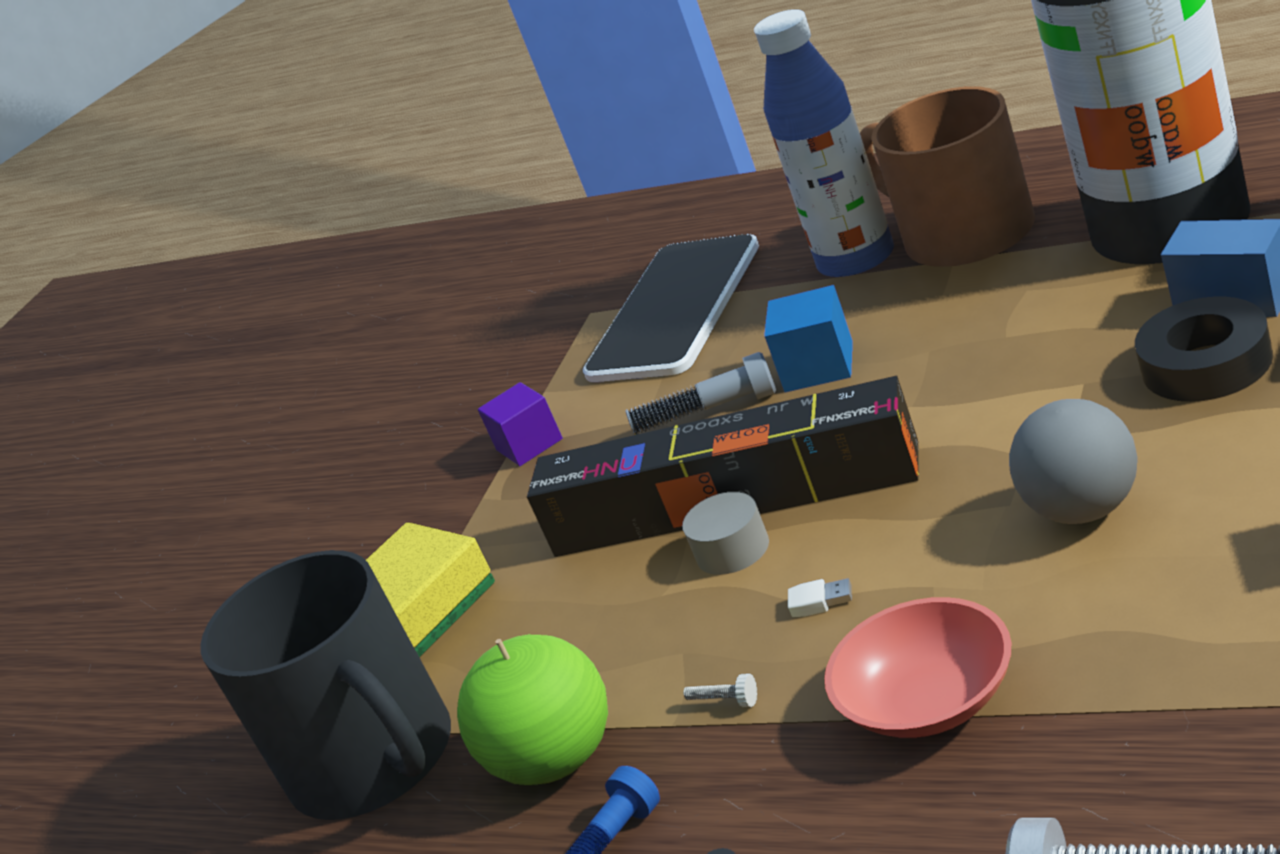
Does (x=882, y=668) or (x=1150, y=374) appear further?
(x=1150, y=374)

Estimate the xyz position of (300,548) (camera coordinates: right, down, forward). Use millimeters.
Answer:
(-197, 71, 1063)

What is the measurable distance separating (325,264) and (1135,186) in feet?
2.181

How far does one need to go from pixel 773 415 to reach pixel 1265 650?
11.06 inches

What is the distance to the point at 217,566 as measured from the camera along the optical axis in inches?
42.49

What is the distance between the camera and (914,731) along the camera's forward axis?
736 millimetres

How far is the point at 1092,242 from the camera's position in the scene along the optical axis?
103.0 cm

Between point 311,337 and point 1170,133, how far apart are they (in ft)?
2.050

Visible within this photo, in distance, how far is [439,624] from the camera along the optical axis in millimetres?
937

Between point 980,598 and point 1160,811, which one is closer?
point 1160,811

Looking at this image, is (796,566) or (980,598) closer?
(980,598)

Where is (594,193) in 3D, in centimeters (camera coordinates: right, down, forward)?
(-6.5, -33.1, 259.1)

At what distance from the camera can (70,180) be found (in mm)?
4015

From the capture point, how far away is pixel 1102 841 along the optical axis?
68.2cm

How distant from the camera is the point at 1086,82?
0.950 meters

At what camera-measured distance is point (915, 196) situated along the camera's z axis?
105.2 cm

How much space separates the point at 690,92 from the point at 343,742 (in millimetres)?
1730
